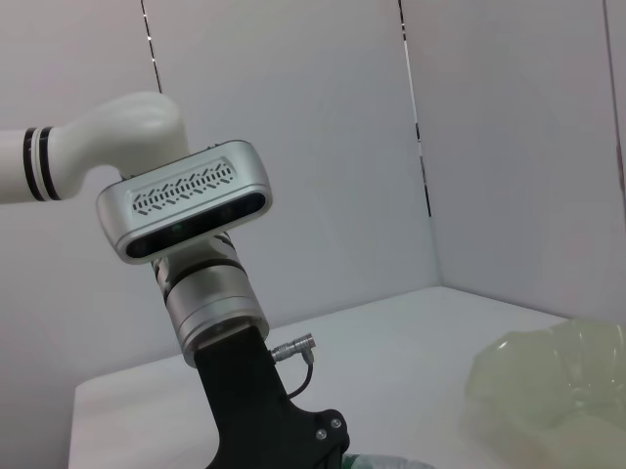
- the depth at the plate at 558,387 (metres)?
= 0.535
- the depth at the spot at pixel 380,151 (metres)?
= 0.975
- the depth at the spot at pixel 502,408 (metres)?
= 0.452
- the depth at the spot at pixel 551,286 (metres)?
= 0.789
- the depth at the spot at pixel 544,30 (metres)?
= 0.706
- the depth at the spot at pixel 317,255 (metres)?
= 0.957
